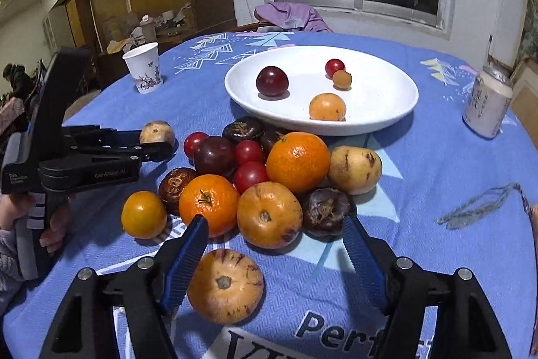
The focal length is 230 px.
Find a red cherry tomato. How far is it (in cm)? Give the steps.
Pixel: (193, 140)
Edges: (185, 153), (201, 131)
Apparent size = √((201 - 185)² + (153 - 131)²) = 27 px
Physical size ≈ 2.7 cm
Depth = focal length · physical size / apparent size = 230 · 2.7 / 27 = 23.0 cm
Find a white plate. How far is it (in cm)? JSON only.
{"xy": [383, 95], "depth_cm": 28.7}
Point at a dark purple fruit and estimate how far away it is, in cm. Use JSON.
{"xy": [325, 209], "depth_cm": 15.3}
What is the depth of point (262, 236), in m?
0.136
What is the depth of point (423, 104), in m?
0.284
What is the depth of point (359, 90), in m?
0.300
